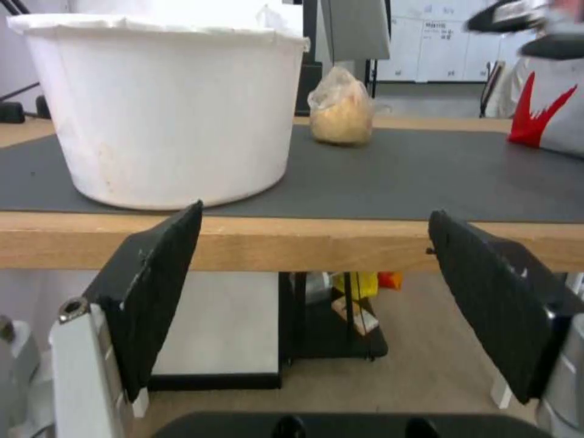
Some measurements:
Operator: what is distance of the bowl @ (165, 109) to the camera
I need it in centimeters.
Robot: 18.3 centimeters
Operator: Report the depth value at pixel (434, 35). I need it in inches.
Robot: 105.7 inches
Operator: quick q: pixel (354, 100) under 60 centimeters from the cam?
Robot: yes
